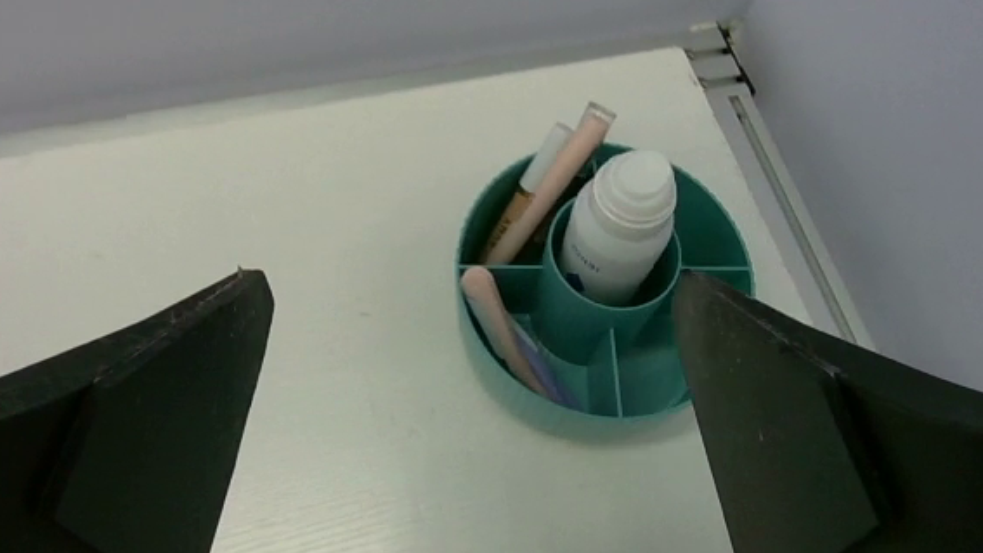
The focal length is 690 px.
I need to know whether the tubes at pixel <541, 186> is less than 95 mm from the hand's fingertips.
no
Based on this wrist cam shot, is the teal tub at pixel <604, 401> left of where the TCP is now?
no
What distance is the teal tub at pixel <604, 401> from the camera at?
around 336 mm
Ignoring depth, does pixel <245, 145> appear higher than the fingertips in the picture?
yes
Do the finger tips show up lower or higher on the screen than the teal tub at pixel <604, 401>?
higher
